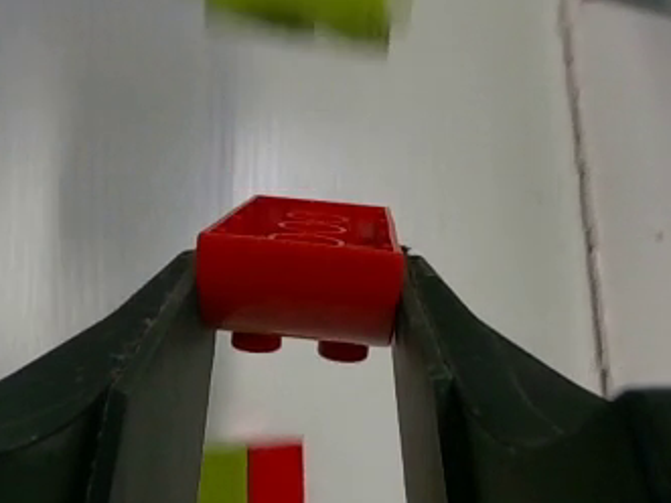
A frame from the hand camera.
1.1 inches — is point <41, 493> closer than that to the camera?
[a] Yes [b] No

b

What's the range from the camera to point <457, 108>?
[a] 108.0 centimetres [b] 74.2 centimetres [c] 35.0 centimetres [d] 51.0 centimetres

c

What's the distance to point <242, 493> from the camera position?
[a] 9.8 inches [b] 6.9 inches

a

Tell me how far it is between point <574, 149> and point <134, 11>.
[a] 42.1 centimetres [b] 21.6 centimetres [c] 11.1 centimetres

b

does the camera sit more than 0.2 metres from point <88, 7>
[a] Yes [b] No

a

